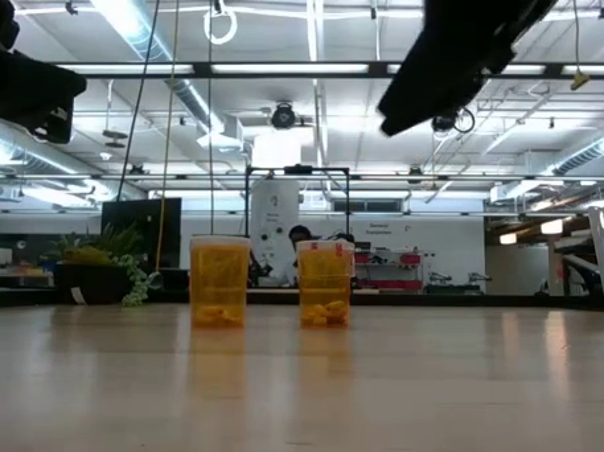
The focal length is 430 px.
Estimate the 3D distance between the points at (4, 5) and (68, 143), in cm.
12.2
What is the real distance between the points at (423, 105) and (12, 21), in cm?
36.9
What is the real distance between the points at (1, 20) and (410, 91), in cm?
35.5
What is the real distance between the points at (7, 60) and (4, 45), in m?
0.09
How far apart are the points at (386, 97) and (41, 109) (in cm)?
27.9
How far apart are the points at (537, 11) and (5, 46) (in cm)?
43.4
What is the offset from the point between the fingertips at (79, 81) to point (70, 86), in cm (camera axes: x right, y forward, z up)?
-0.3, -0.6, -0.6
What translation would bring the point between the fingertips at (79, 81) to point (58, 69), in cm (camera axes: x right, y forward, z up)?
-1.1, -1.0, 0.6
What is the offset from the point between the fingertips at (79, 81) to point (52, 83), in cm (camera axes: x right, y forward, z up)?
-1.5, -1.1, -0.6
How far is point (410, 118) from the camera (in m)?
0.34
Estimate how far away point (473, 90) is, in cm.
35.8
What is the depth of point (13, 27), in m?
0.39
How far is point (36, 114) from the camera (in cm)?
35.6
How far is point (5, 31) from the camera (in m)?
0.38
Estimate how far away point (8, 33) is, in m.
0.38
